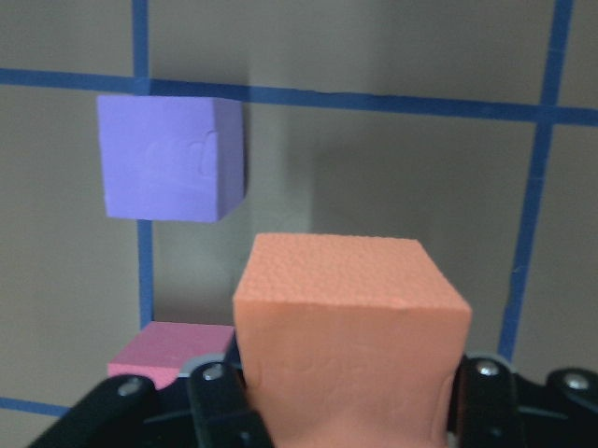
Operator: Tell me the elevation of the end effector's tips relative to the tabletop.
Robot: 12.7 centimeters
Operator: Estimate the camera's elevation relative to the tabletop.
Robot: 27.5 centimeters
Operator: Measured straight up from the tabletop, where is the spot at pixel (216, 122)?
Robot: 6.1 centimeters
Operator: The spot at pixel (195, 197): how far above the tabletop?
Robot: 6.4 centimeters
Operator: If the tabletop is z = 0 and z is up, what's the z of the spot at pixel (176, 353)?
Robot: 4.0 centimeters
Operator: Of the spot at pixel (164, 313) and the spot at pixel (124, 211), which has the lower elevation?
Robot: the spot at pixel (164, 313)
